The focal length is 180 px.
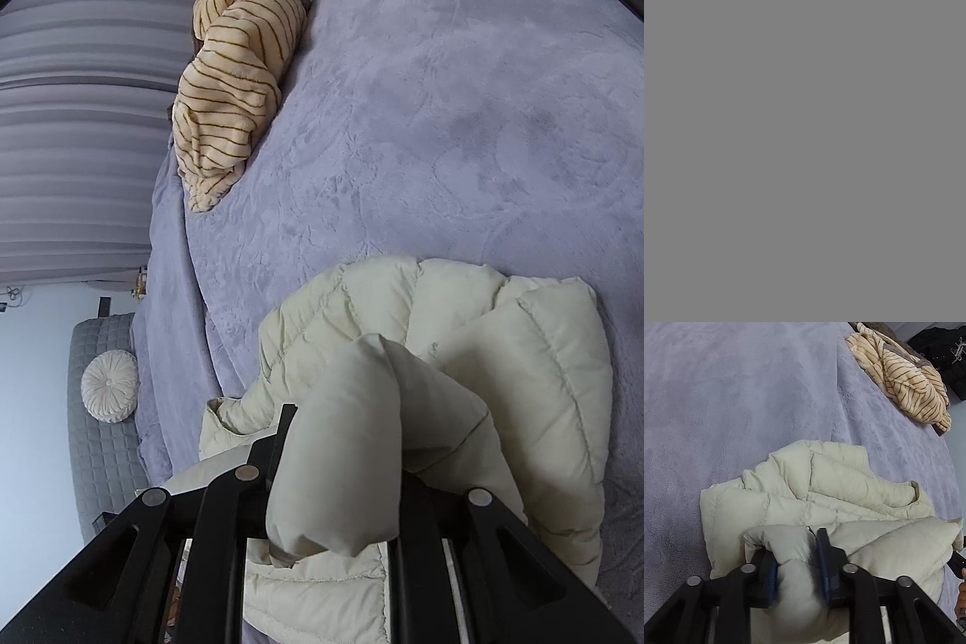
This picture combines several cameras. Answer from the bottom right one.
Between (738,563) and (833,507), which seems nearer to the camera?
(738,563)

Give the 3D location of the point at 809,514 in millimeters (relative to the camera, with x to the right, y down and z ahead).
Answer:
(4, 28, 161)

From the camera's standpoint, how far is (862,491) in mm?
219

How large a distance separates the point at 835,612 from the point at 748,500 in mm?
97

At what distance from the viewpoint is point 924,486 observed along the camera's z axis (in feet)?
1.268

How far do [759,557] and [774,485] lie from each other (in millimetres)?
75

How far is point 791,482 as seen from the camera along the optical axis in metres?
0.168

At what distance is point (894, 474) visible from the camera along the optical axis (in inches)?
12.48

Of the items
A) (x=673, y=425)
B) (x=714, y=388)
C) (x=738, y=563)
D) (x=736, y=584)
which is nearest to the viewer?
(x=736, y=584)

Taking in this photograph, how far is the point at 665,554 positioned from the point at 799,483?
14.3 centimetres

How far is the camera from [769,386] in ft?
0.679

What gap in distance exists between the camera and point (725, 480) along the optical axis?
159 mm

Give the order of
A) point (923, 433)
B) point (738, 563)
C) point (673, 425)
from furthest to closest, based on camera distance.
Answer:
point (923, 433) > point (673, 425) > point (738, 563)

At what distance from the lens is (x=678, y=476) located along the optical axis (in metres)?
0.134

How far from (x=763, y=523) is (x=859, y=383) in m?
0.361

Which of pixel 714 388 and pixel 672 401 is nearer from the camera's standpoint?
pixel 672 401

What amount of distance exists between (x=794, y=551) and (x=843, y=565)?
1.17 inches

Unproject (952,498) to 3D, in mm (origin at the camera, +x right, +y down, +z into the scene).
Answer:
(515, 49, 471)

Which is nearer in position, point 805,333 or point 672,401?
point 672,401

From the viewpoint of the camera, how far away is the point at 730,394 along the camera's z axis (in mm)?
177

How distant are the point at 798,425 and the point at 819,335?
0.281 m

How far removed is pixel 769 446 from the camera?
0.629ft

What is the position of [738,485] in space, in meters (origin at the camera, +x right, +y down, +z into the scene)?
(-0.057, 0.002, 0.146)
